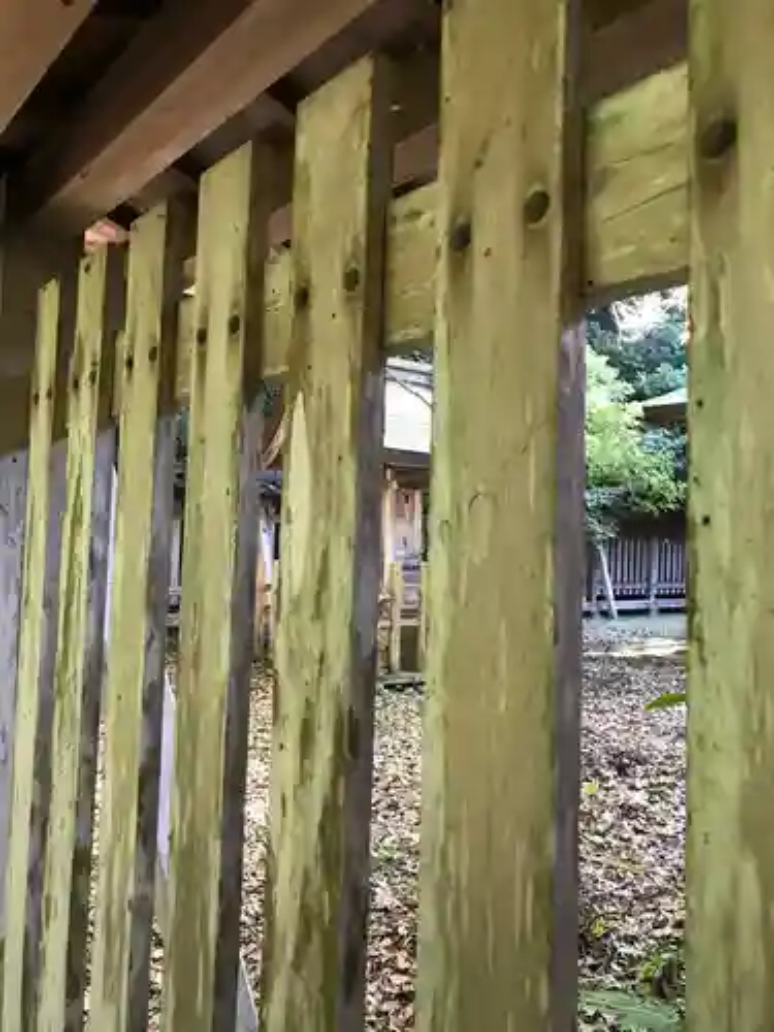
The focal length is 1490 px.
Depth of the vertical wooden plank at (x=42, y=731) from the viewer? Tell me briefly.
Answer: Roughly 2.66 metres from the viewpoint.
